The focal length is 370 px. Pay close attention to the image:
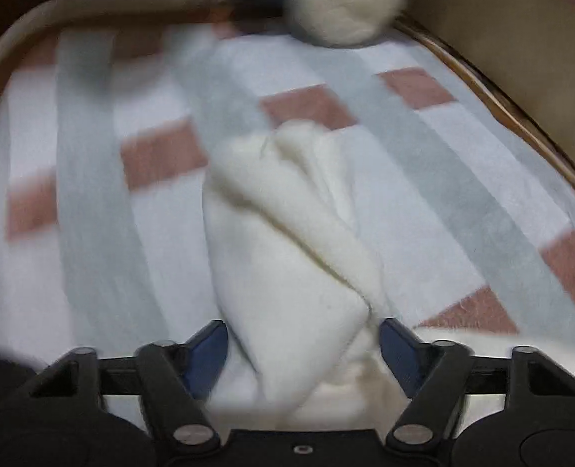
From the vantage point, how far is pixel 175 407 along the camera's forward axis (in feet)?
0.213

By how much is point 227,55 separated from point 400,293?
1.019 feet

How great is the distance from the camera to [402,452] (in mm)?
52

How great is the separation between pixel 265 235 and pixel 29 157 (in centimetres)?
28.2

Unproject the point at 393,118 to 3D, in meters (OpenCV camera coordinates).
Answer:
(0.095, -0.105, 0.316)

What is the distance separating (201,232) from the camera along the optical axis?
24.6 centimetres

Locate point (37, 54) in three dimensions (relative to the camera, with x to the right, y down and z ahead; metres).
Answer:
(-0.250, -0.179, 0.275)

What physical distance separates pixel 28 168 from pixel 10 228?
0.219ft

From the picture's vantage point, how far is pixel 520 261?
0.235 m

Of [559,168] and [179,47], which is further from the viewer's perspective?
[179,47]

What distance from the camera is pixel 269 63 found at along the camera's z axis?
1.193 feet

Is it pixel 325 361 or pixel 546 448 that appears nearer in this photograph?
pixel 546 448

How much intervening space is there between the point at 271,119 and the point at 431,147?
14.0 centimetres

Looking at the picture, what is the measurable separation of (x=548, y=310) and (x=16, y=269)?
39.1 cm

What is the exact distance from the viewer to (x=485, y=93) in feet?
1.161

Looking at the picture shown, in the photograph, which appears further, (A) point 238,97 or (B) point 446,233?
(A) point 238,97

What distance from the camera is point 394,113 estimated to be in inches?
12.58

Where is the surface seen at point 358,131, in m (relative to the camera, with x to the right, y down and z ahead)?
(0.060, -0.087, 0.303)

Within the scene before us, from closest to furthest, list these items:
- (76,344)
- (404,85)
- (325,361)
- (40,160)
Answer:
(325,361)
(76,344)
(40,160)
(404,85)

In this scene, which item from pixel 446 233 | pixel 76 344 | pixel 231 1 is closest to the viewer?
pixel 76 344

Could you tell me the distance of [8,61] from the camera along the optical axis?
0.256 m

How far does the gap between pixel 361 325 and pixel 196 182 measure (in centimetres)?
17.7

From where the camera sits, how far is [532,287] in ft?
0.731
